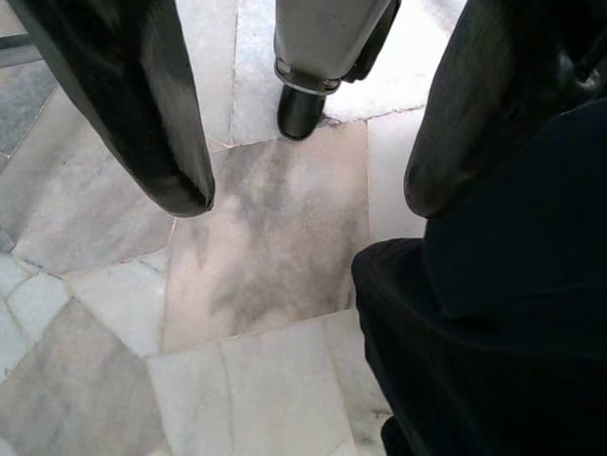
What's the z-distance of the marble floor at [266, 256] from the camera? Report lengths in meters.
about 0.655 metres
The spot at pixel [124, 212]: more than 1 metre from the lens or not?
nope
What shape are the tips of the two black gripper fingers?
The tips are narrow and rounded, with the fingers tapering towards them.
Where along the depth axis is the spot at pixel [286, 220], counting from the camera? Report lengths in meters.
about 0.652 metres
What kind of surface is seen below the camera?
It is a floor of pale, veined stone pieces that look like marble.
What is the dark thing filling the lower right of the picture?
It looks like dark fabric, possibly someone's clothing.
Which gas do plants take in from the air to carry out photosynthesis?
Plants take in carbon dioxide for photosynthesis.
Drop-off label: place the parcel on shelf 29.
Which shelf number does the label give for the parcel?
The label says shelf 29.
